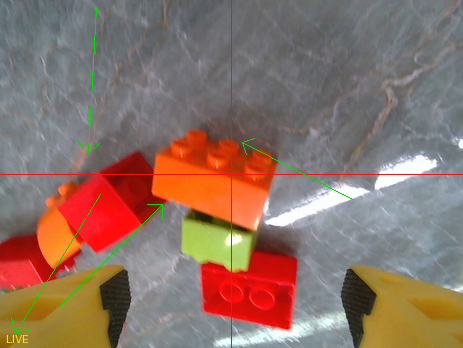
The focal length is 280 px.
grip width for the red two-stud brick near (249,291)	4.8 cm
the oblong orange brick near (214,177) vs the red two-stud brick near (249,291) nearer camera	the oblong orange brick
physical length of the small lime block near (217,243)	3.2 cm
